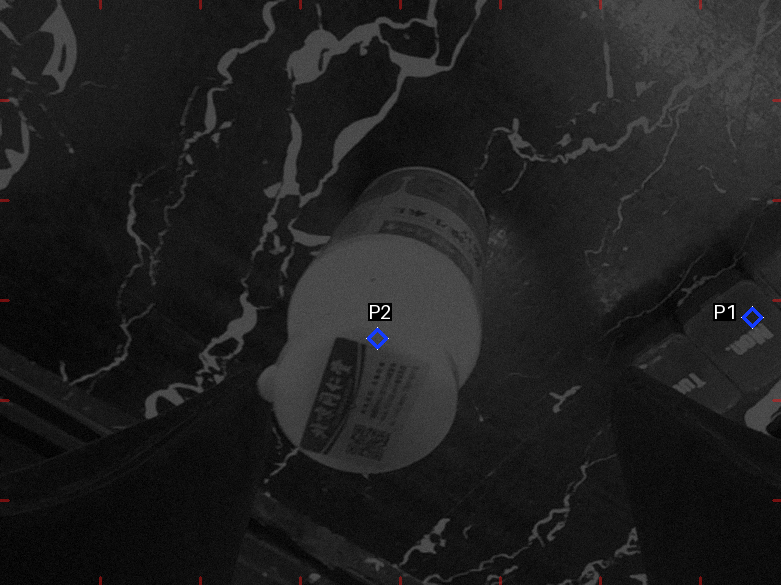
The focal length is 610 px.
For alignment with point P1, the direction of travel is right.
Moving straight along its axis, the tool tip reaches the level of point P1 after 4.6cm.
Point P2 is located 3.0cm from the end effector's fingertips.
